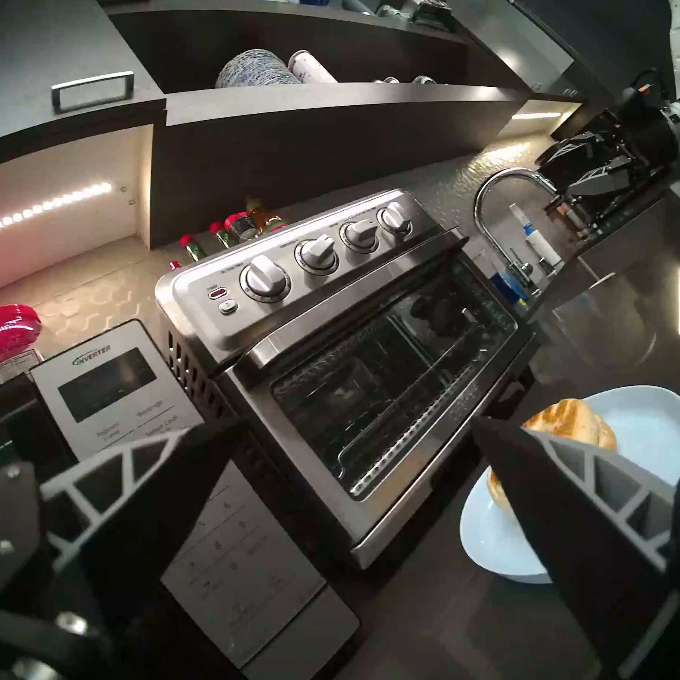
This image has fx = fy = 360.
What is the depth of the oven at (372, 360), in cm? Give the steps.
Physical size ≈ 30.0 cm
Edges: (256, 241), (455, 446)
Apparent size = sqrt((455 - 256)^2 + (446 - 241)^2) = 286 px
Depth = focal length * physical size / apparent size = 360 * 30.0 / 286 = 37.8 cm
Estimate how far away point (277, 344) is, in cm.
29.3
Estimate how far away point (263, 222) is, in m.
0.645
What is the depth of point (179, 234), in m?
0.721
